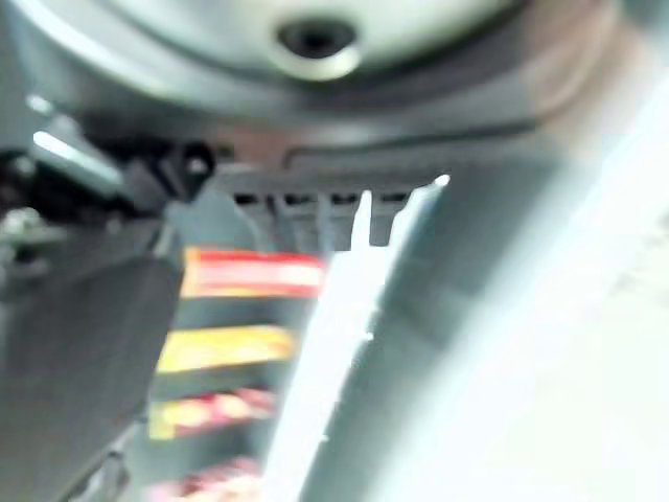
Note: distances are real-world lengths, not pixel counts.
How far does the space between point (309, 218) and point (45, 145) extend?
9.9 cm

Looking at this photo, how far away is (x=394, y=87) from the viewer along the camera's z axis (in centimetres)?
5.2

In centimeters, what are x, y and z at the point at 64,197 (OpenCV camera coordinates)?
(-10.3, -2.5, 12.1)

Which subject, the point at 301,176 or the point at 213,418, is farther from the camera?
the point at 213,418

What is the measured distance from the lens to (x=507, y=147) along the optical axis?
6.3cm

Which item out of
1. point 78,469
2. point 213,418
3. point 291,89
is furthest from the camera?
point 213,418

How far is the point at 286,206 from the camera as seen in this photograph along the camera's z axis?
9.5cm

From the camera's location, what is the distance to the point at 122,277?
5.40 inches

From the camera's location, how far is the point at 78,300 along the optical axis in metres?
0.117

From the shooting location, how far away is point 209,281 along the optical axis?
424 millimetres

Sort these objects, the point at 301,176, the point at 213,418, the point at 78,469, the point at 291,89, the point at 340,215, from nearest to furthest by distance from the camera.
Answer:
the point at 291,89
the point at 301,176
the point at 340,215
the point at 78,469
the point at 213,418

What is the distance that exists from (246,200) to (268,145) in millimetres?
26

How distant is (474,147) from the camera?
6.2 cm

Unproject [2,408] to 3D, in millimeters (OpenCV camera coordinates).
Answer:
(-107, 47, 100)

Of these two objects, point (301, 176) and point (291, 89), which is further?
point (301, 176)

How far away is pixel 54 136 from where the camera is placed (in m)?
0.098

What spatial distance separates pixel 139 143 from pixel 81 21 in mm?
23

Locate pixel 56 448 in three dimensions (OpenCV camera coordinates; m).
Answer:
(-0.115, 0.077, 0.130)

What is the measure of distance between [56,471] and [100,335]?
63 mm

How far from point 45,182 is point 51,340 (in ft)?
0.195

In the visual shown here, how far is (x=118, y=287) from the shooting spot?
0.136 metres

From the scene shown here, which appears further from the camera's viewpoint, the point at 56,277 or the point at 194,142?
the point at 56,277
